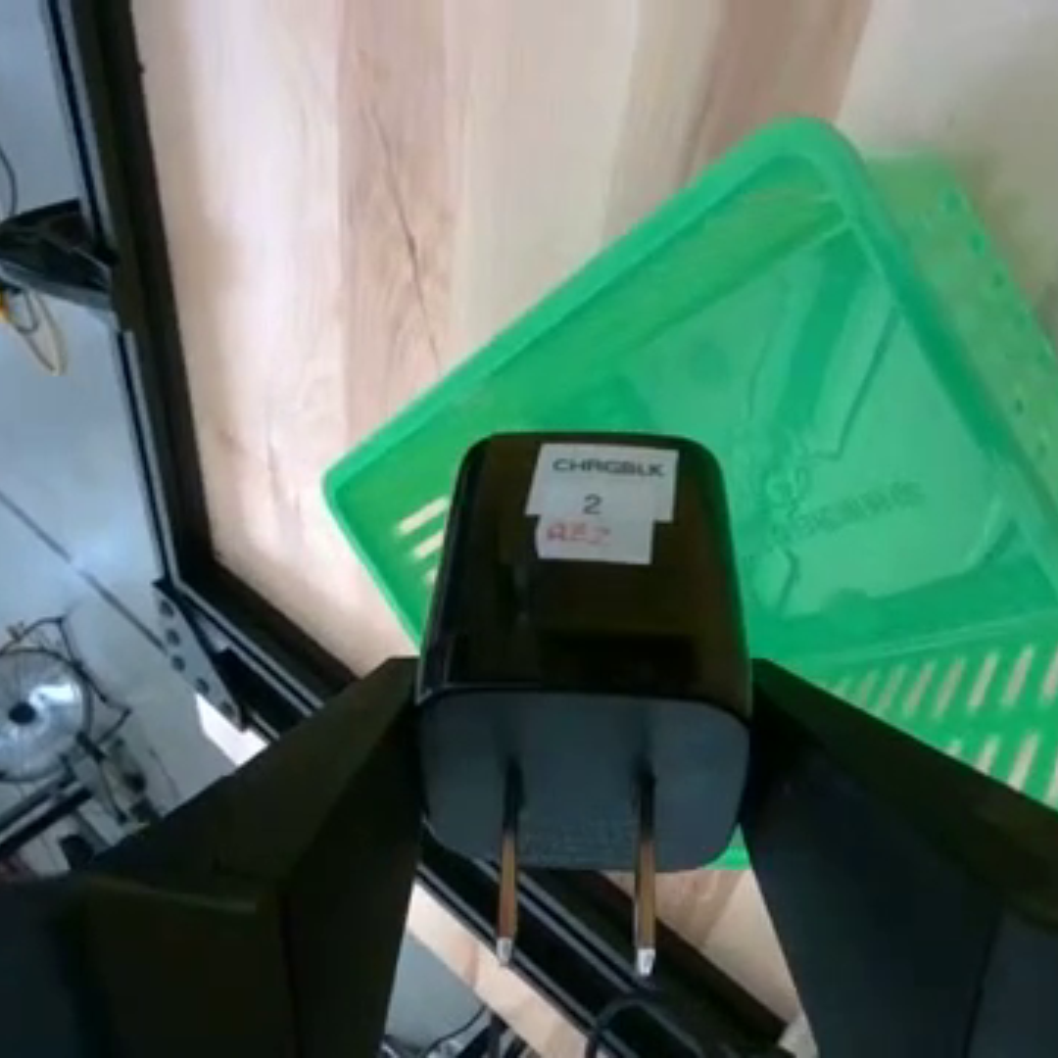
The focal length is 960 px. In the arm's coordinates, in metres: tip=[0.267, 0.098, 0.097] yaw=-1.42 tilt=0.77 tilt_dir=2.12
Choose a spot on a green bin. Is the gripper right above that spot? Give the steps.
Green bin: pixel (844, 442)
Spot straight below the gripper: (585, 705)
Gap right in the picture ≈ -0.017 m (measured parallel to the ground, though from here the point appears right of the landing spot)
Gap up in the picture ≈ -0.020 m (measured parallel to the ground, though from here the point appears above the landing spot)
Picture right, in the arm's axes = (cos(yaw), sin(yaw)) = (cos(-1.42), sin(-1.42)) = (0.150, -0.989)
Picture up, in the arm's axes = (-sin(yaw), cos(yaw)) = (0.989, 0.150)
Move = gap right × picture right + gap up × picture up = -0.017 × (0.150, -0.989) + (-0.020) × (0.989, 0.150) = (-0.022, 0.014) m
New position = tip + move = (0.267, 0.098) + (-0.022, 0.014) = (0.245, 0.112) m
Length of the move = √((-0.022)² + 0.014²) = 0.026 m
Lined up (within 0.02 m)? 0.026 ≥ 0.02, so no
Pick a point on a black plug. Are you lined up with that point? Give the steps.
Black plug: pixel (580, 662)
Spot straight below the gripper: (585, 705)
Gap right in the picture ≈ 0.007 m
Gap up in the picture ≈ 0.018 m
Picture right, in the arm's axes = (cos(yaw), sin(yaw)) = (cos(-1.42), sin(-1.42)) = (0.150, -0.989)
Picture up, in the arm's axes = (-sin(yaw), cos(yaw)) = (0.989, 0.150)
Move = gap right × picture right + gap up × picture up = 0.007 × (0.150, -0.989) + 0.018 × (0.989, 0.150) = (0.019, -0.004) m
New position = tip + move = (0.267, 0.098) + (0.019, -0.004) = (0.286, 0.094) m
Length of the move = √(0.019² + (-0.004)²) = 0.019 m
Lined up (within 0.02 m)? 0.019 < 0.02, so yes
